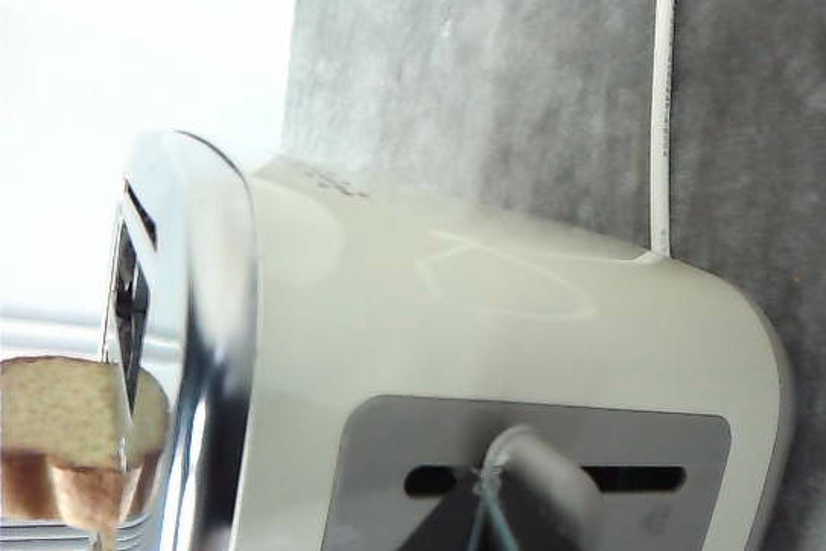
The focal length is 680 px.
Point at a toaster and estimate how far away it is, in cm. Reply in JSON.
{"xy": [343, 334], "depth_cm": 12.6}
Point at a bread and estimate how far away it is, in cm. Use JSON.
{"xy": [79, 466], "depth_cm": 18.1}
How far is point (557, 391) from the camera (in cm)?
15.1
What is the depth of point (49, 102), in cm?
89.5
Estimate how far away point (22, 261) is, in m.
0.948
